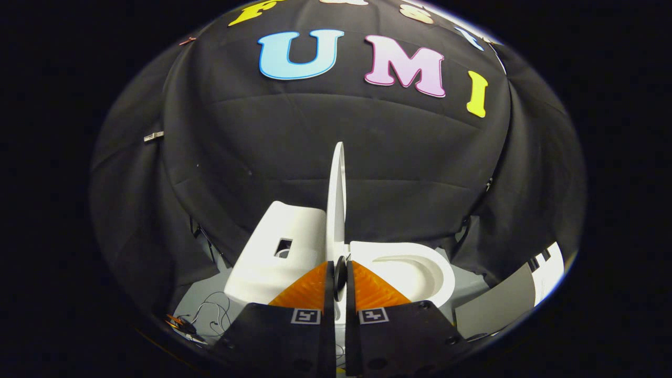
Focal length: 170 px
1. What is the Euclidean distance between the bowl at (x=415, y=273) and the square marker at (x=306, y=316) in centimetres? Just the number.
70.2
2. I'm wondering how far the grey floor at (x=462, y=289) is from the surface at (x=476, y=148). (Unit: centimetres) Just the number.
115.3
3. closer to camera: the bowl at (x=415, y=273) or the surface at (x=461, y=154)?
bowl at (x=415, y=273)
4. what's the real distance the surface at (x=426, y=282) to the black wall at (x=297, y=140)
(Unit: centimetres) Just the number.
85.1
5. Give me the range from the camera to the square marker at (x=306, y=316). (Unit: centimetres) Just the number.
6.0
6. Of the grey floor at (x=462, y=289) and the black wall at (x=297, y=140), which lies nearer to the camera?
black wall
